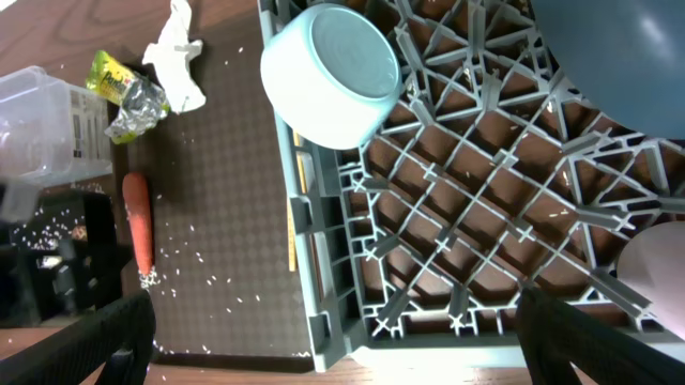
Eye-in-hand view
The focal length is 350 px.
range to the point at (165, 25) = 46.5 centimeters.
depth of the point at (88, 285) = 31.5 centimeters.
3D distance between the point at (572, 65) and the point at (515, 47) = 13.2 centimeters.
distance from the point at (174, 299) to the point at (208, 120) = 23.6 centimeters.
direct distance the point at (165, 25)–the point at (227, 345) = 42.6 centimeters.
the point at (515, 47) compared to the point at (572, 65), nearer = The point at (572, 65).
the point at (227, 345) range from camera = 41.9 centimeters.
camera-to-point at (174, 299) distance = 44.9 centimeters.
